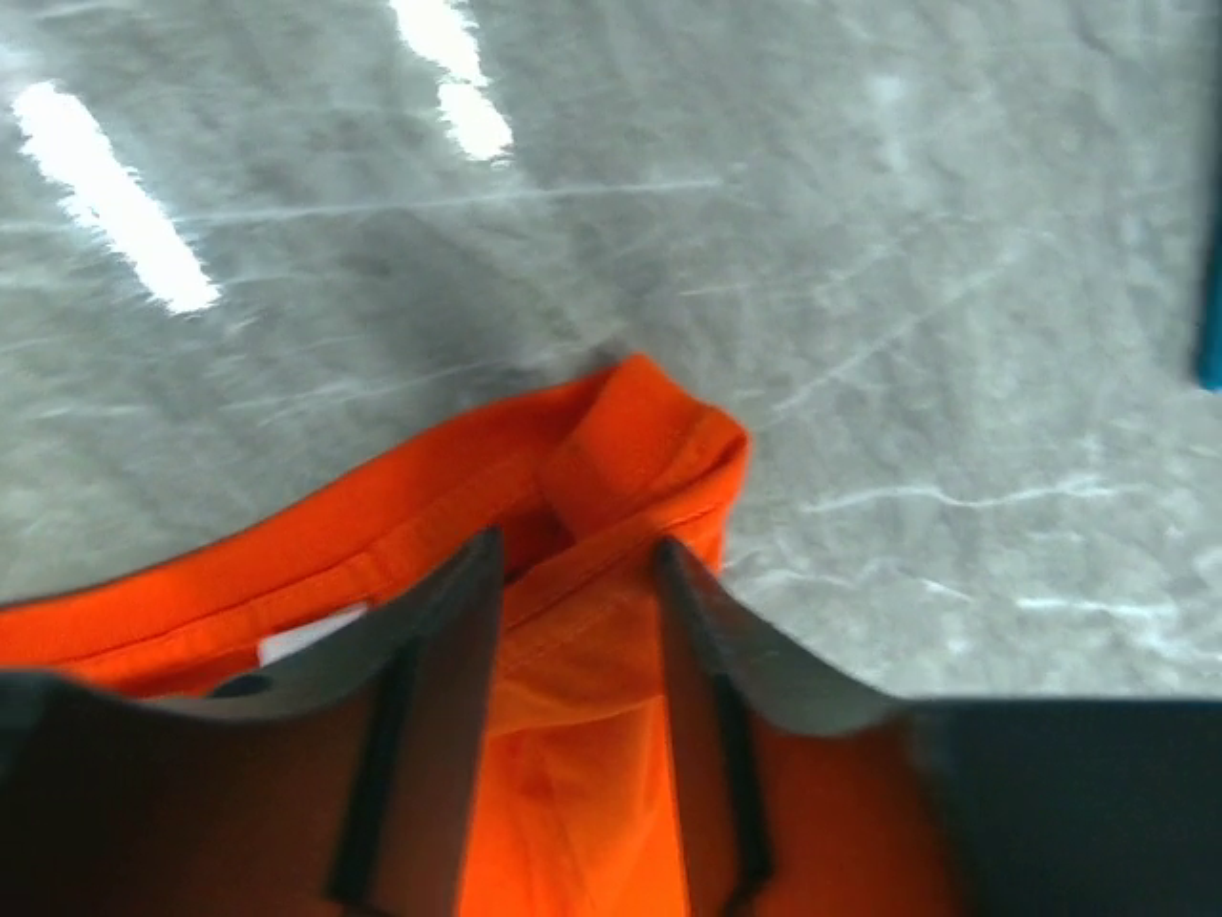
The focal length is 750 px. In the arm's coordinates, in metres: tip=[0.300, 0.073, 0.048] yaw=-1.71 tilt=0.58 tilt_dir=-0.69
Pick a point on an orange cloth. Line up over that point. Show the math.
Orange cloth: at (596, 467)
Going straight down, the gripper lands at: (557, 516)
Error right in the picture ≈ 0.009 m
Error up in the picture ≈ 0.011 m
Picture right, in the arm's axes = (cos(yaw), sin(yaw)) = (cos(-1.71), sin(-1.71)) = (-0.139, -0.990)
Picture up, in the arm's axes = (-sin(yaw), cos(yaw)) = (0.990, -0.139)
Move = error right × picture right + error up × picture up = 0.009 × (-0.139, -0.990) + 0.011 × (0.990, -0.139) = (0.010, -0.010) m
New position = tip + move = (0.300, 0.073) + (0.010, -0.010) = (0.310, 0.063) m
Distance to move = √(0.010² + (-0.010)²) = 0.014 m
Lined up before moving (within 0.02 m)? 0.014 < 0.02, so yes
